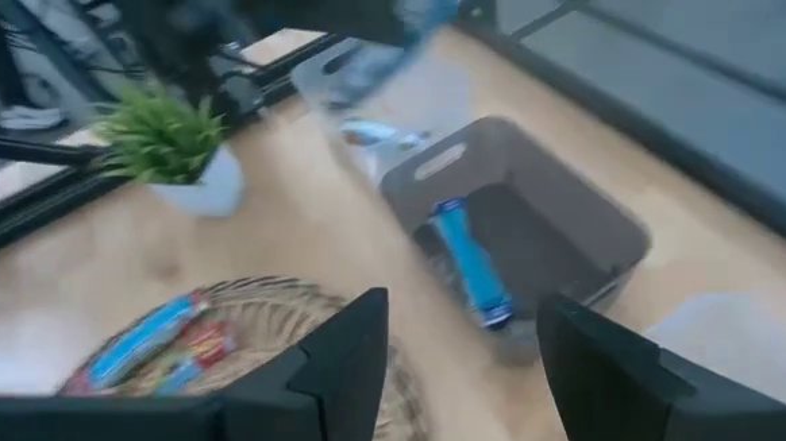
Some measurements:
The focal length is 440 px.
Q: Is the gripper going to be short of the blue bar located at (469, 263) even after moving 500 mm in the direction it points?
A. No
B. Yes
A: A.
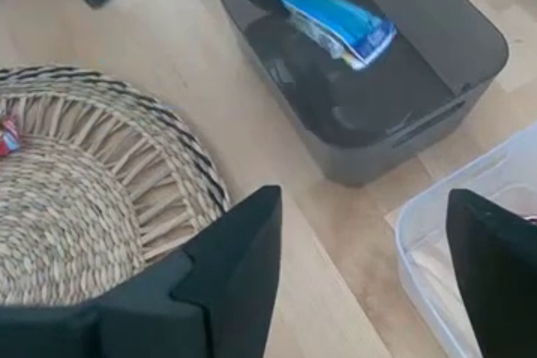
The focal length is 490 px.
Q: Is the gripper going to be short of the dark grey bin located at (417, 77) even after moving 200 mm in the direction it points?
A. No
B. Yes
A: B.
